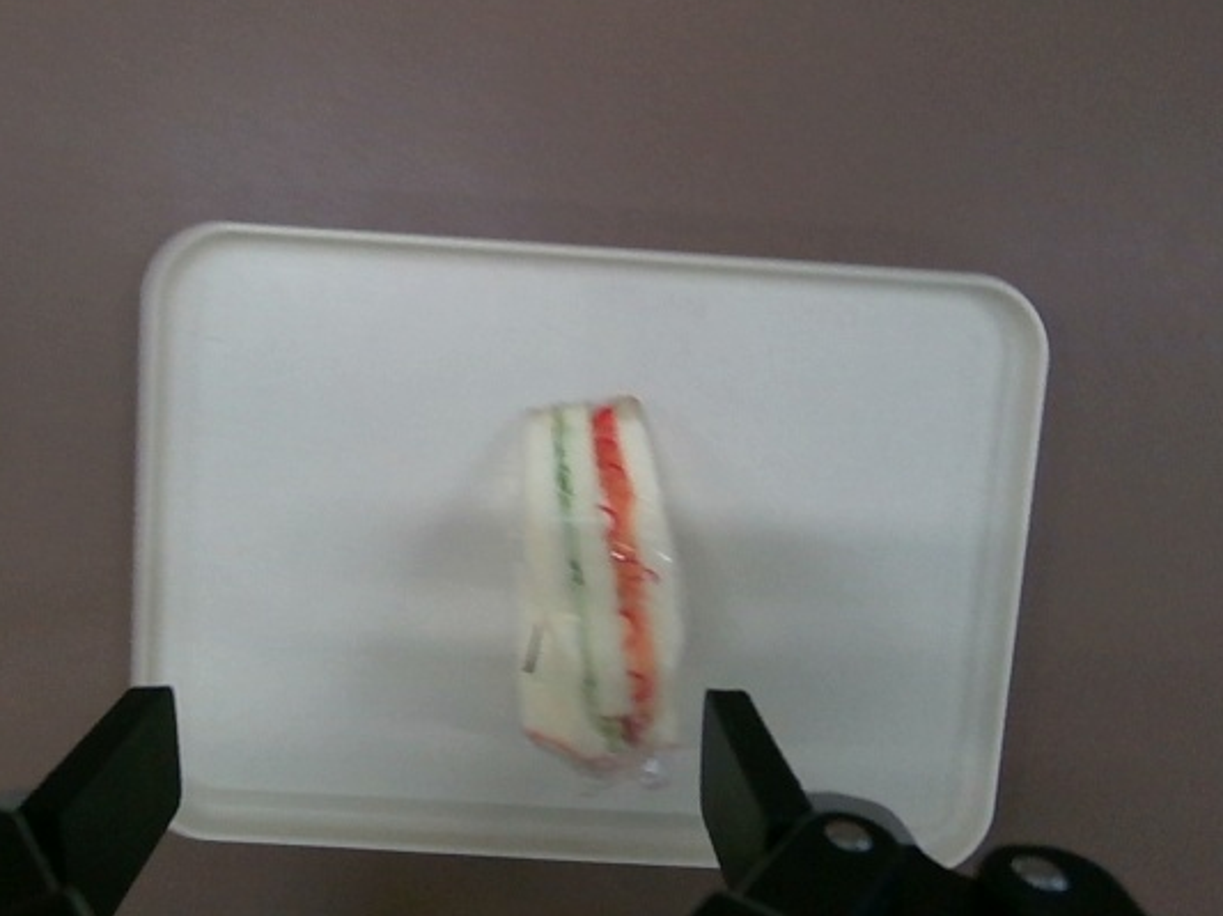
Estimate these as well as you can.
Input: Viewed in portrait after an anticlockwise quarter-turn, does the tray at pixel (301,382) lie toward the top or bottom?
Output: bottom
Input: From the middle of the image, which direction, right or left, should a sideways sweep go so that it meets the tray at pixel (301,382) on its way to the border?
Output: left
